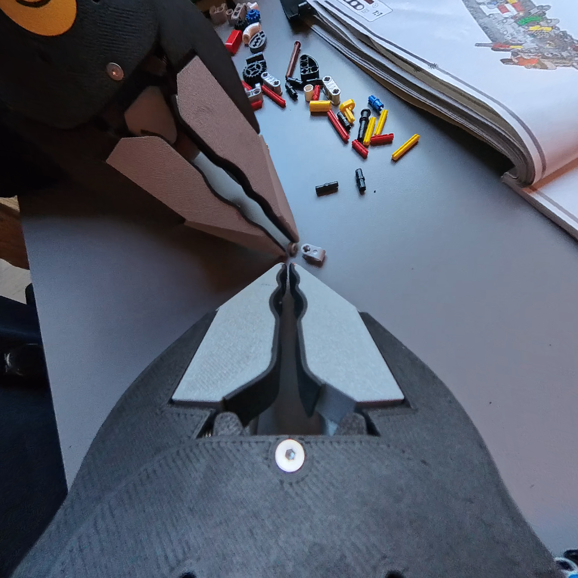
Tell me if the spot at 58,438 is beyond 30 centimetres from the camera. Answer: no
Work out how far the spot at 269,202 is from the spot at 163,113. No need to be exact. Answer: about 7 centimetres
Find the depth of the spot at 269,202. No need to be exact. Answer: about 14 centimetres
Tell me the distance from the viewpoint to the spot at 294,347. No need to be exact. Answer: about 15 centimetres
